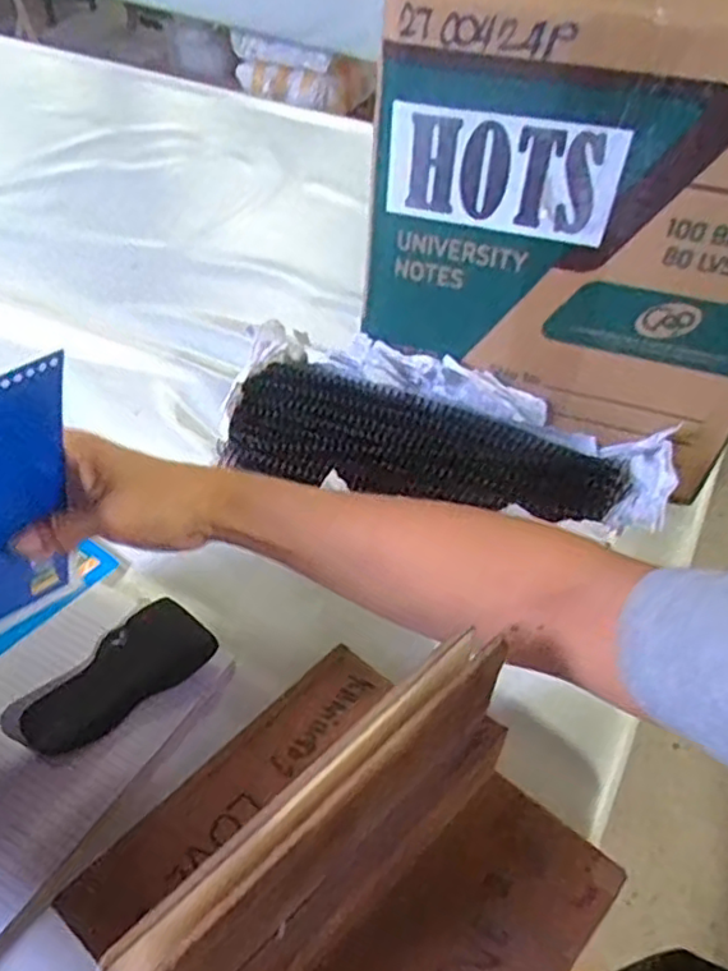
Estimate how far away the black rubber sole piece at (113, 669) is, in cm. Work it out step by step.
Edge pixels: (25, 747), (196, 619)
True size ≈ 12.9 cm
Size in pixels = √((196 - 25)² + (747 - 619)²) = 214 px
Focal length ≈ 760 px
Depth = focal length × true size / size in pixels = 760 × 12.9 / 214 = 45.8 cm
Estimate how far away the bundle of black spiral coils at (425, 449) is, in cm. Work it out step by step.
Edge pixels: (235, 406), (620, 501)
True size ≈ 28.8 cm
Size in pixels = √((620 - 235)² + (501 - 406)²) = 397 px
Depth = focal length × true size / size in pixels = 760 × 28.8 / 397 = 55.1 cm
